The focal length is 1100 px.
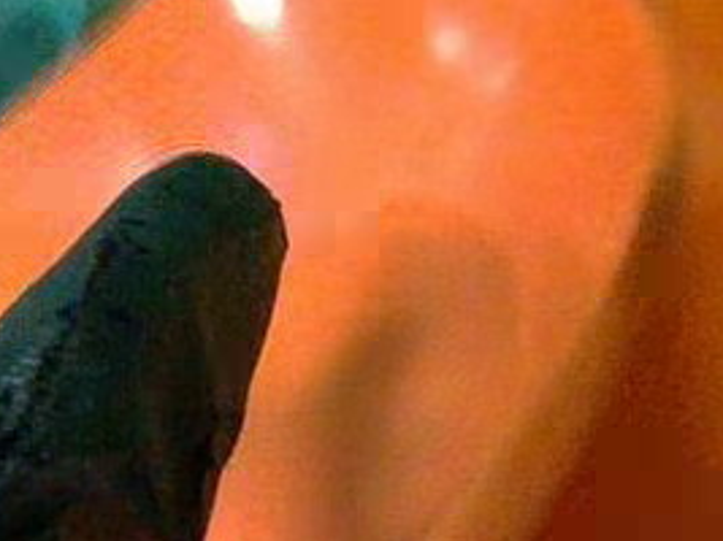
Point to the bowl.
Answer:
(285, 261)

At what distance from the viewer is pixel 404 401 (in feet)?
0.62

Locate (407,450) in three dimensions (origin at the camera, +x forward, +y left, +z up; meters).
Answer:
(0.183, -0.008, -0.029)

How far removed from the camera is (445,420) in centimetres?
18.2

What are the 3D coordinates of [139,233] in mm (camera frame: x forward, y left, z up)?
(86, 16, 3)

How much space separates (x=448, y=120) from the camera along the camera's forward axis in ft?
0.70

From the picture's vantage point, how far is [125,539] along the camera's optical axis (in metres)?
0.07

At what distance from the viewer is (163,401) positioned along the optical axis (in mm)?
78

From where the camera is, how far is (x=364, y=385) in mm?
199

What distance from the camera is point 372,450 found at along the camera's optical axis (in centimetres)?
18.9

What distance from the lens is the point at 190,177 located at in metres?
0.09
